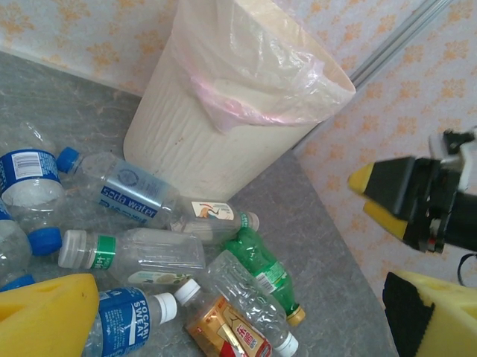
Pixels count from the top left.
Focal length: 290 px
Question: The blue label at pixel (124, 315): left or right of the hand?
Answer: left

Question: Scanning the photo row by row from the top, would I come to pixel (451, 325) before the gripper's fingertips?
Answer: no

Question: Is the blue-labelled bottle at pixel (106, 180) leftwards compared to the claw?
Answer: yes

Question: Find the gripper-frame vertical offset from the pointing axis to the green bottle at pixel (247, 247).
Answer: down 22.0 centimetres

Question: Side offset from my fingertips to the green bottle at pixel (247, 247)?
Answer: right 1.4 centimetres

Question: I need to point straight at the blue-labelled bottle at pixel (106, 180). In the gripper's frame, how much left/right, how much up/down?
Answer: left 16.6 centimetres, down 8.9 centimetres

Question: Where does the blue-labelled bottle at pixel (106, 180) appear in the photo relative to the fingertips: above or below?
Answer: above

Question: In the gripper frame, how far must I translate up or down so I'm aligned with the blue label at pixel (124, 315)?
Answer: down 16.0 centimetres

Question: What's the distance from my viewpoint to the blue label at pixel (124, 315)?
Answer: approximately 27.0 centimetres

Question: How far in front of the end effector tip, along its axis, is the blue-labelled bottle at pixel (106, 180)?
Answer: approximately 25.8 centimetres

